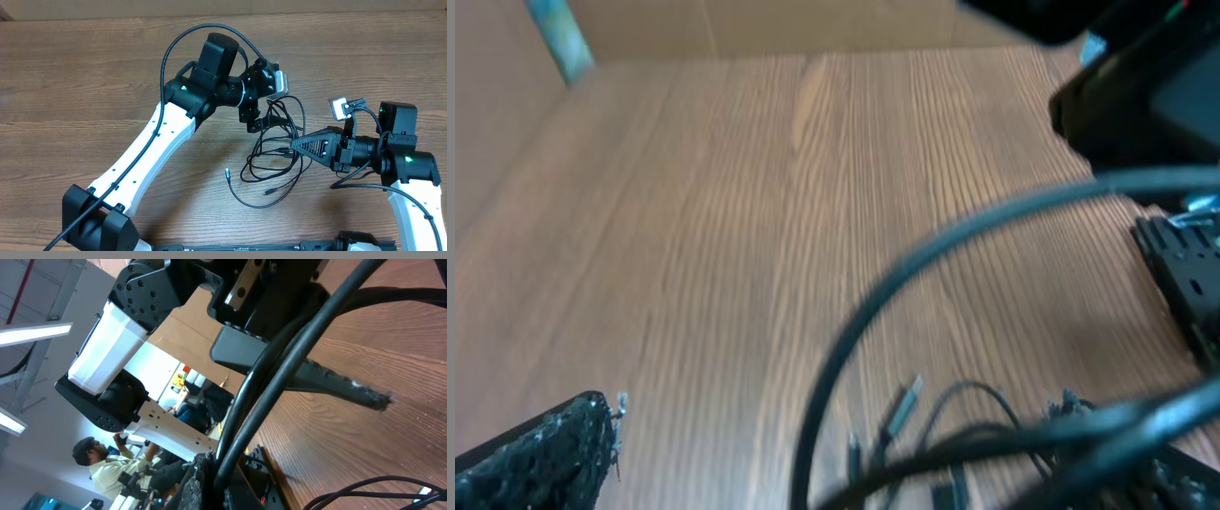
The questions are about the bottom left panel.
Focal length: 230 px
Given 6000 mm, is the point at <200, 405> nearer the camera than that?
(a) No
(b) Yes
b
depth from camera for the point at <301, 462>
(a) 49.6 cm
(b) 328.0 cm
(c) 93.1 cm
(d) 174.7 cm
a
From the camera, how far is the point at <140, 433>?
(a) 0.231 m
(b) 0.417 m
b
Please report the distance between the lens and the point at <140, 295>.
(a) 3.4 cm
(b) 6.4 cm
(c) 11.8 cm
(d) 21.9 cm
d
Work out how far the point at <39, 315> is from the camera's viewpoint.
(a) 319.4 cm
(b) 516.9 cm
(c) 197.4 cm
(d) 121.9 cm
a
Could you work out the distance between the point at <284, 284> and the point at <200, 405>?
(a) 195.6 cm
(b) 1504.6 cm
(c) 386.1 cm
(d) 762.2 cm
c
